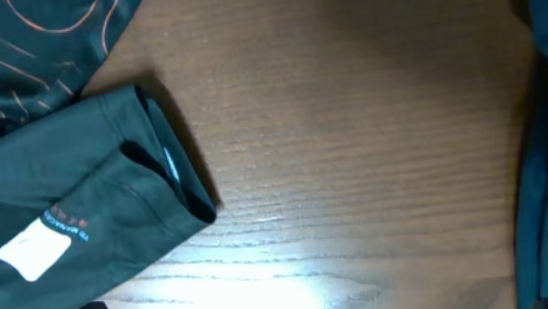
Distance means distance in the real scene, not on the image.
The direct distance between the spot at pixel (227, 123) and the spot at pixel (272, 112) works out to 0.026 m.
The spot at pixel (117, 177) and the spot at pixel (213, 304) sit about 0.090 m from each other.
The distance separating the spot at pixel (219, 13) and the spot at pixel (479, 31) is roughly 0.140 m.
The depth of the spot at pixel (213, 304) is 0.241 m.
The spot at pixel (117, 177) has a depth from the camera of 0.243 m.
